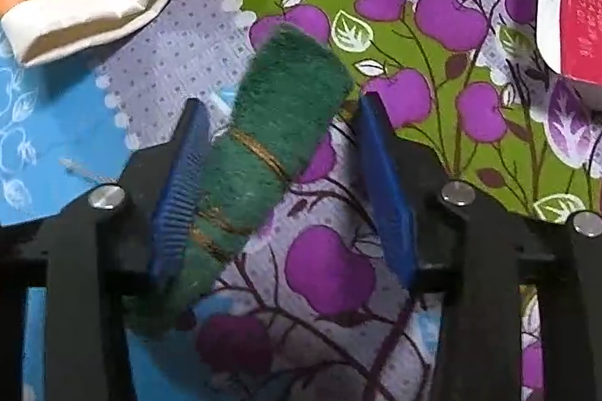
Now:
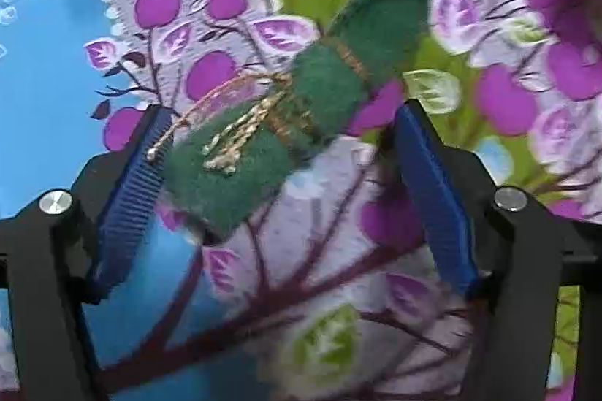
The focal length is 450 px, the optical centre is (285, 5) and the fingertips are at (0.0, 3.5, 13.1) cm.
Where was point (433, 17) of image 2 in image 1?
[548, 130]
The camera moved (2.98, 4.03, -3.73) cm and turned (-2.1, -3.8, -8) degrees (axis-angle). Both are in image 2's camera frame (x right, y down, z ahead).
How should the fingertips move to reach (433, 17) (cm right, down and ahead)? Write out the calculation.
Match in image 1: (548, 130)
Lens distortion: too large to triangulate
Estimated depth ≈ 14.8 cm
Right of the camera ≈ 5.1 cm
Down from the camera ≈ 0.4 cm
From the fingertips = (right, down, depth) − fingertips = (5.1, 0.4, 14.8) − (0.0, 3.5, 13.1) = (5.1, -3.1, 1.7) cm
Between the fingers? no
